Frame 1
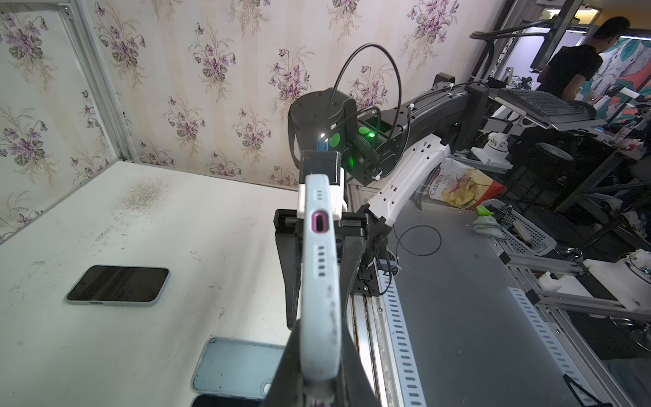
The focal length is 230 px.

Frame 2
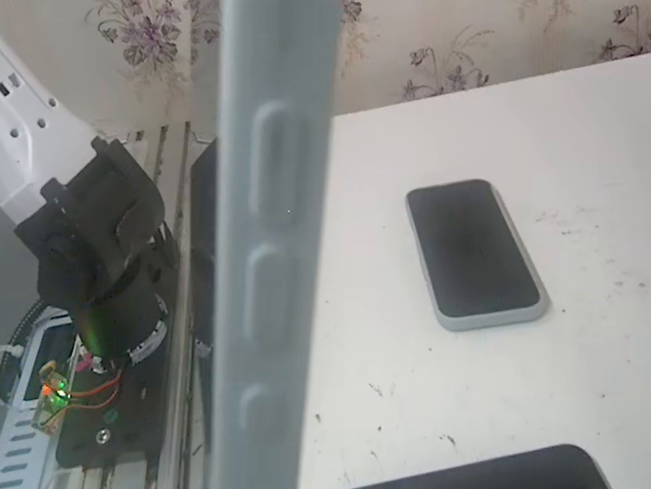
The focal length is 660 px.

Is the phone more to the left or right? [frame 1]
Left

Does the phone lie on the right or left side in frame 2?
Right

